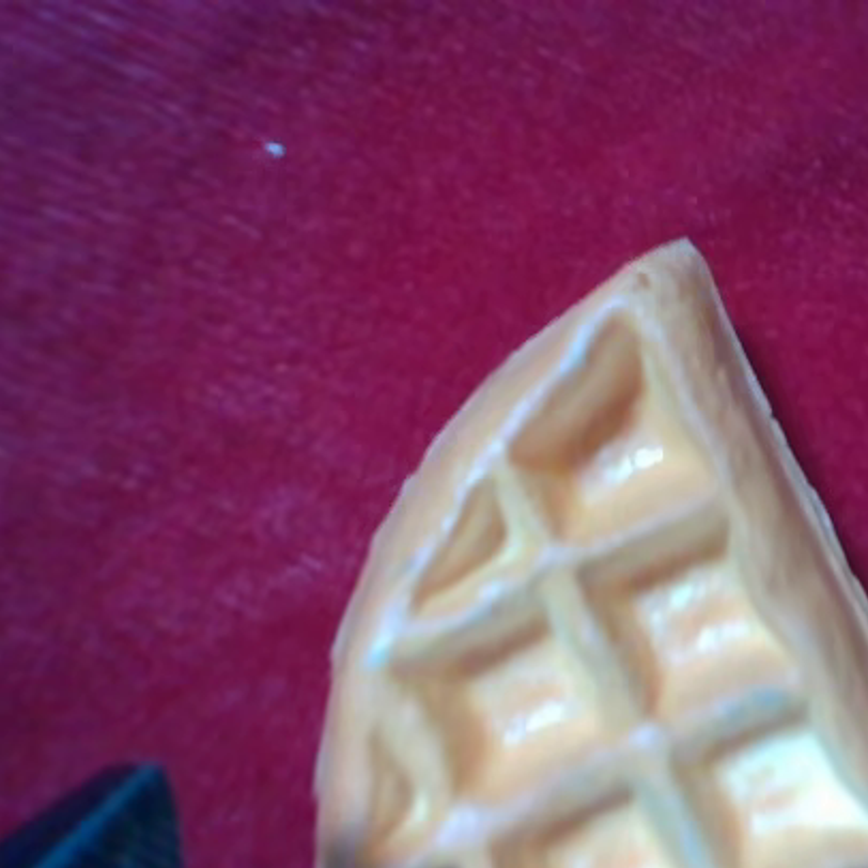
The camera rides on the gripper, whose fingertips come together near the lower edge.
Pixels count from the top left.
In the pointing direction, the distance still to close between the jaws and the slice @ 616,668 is 3 centimeters.
